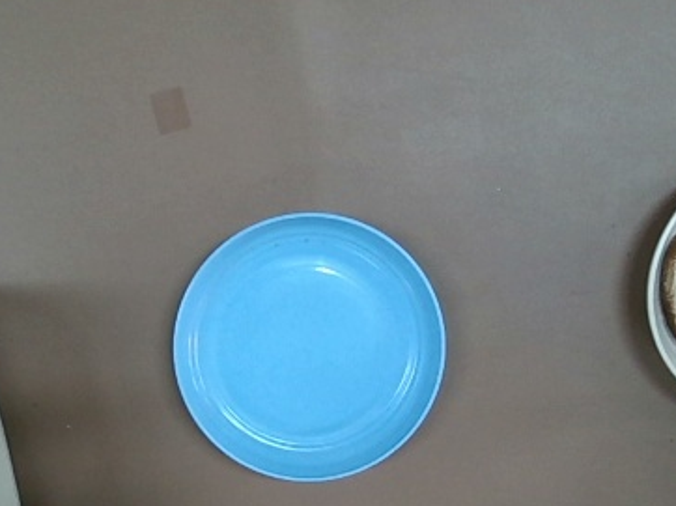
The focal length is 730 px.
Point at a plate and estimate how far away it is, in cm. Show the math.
Location: (309, 333)
Endpoints: (174, 347), (445, 347)
Size in the image = 445 - 174 = 271 px
Physical size: about 20.0 cm
Distance = focal length * physical size / size in the image = 730 * 20.0 / 271 = 53.9 cm
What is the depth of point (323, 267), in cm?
53.6
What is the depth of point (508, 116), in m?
0.531
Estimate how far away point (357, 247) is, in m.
0.530
